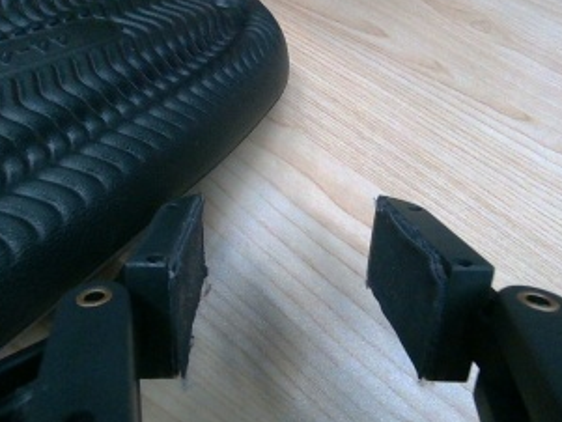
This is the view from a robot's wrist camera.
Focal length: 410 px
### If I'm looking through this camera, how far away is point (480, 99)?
About 21.3 cm

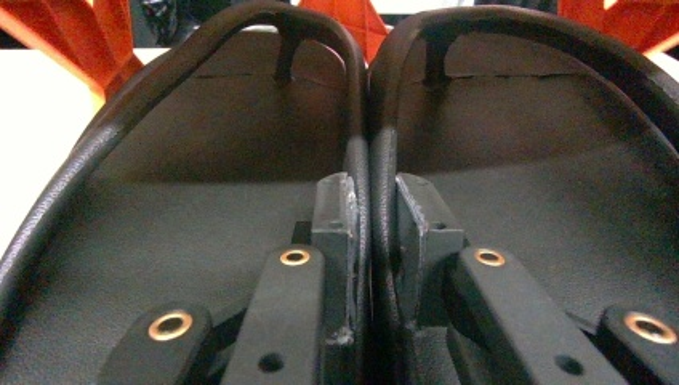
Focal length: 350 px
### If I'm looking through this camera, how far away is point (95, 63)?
About 15.6 cm

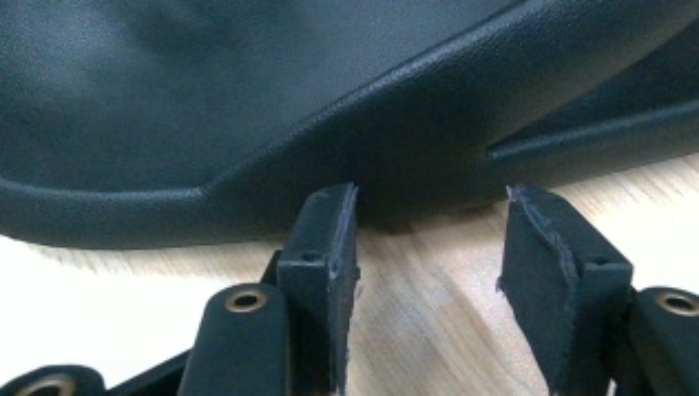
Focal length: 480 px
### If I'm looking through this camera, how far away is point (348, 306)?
About 8.5 cm

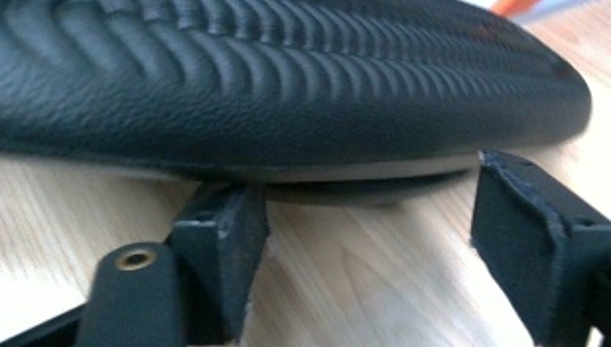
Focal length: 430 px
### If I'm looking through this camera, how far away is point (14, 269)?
About 13.7 cm

